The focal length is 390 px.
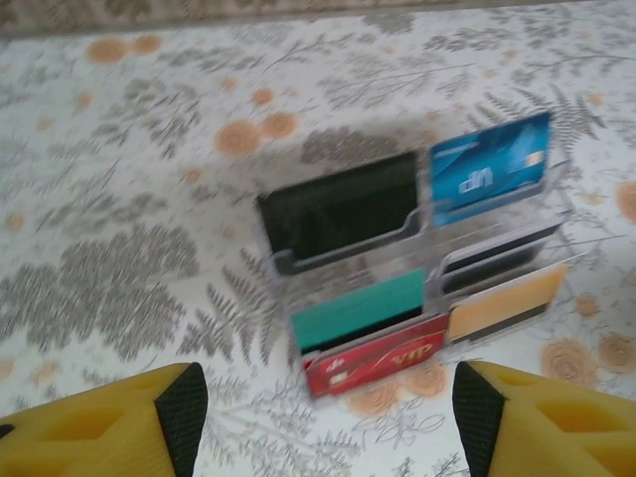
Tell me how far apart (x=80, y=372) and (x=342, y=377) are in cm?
18.3

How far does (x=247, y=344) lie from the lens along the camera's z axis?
28.0 cm

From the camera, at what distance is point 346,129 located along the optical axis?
363 millimetres

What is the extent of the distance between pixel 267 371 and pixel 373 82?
290mm

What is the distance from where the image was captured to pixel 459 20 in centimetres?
43.2

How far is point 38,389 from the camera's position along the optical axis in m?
0.26

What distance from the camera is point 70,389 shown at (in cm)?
26.4

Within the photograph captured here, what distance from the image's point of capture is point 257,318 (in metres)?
0.29

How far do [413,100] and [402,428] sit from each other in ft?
0.96

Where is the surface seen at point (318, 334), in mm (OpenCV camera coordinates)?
(-2, 57, 232)

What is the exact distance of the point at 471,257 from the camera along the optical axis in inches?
9.34

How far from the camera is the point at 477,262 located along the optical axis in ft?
0.80

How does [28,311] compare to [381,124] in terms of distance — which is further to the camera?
[381,124]

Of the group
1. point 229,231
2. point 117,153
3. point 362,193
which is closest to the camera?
point 362,193

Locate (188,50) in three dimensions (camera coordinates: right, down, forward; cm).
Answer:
(-13.9, -19.7, 40.0)

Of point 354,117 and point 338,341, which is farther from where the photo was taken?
point 354,117

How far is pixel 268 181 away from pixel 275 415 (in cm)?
18.7
